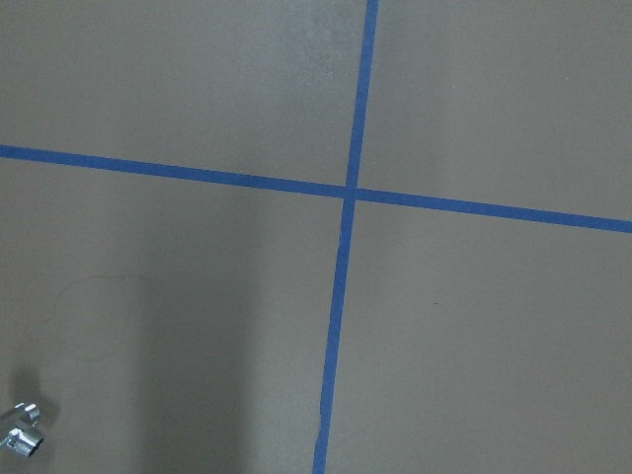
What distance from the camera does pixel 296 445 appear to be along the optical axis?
37.3cm

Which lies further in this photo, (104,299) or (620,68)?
(620,68)

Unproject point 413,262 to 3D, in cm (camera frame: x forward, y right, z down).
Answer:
(38.5, 8.2, 2.3)

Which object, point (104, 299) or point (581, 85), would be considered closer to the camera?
point (104, 299)

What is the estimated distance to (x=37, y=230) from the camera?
0.375m

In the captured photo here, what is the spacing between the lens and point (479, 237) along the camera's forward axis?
388 millimetres

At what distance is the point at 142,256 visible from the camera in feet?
1.238

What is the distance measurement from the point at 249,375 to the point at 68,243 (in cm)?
18.5

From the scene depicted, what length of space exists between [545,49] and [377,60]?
0.489 ft

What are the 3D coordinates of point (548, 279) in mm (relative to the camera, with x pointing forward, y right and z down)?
(389, 198, 38)

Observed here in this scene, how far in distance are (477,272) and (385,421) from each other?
14.7 cm

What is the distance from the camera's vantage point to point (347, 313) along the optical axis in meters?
0.381

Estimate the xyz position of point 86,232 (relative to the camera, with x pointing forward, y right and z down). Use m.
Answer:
(0.377, -0.190, -0.002)

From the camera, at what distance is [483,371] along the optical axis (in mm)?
383

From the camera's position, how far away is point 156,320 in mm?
375

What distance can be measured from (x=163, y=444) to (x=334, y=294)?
0.605 feet

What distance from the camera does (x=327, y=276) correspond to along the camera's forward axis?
382 millimetres

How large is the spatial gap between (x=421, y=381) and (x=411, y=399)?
0.017 metres

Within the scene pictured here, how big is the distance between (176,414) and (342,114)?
0.935 ft

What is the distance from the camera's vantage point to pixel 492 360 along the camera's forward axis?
0.383 metres
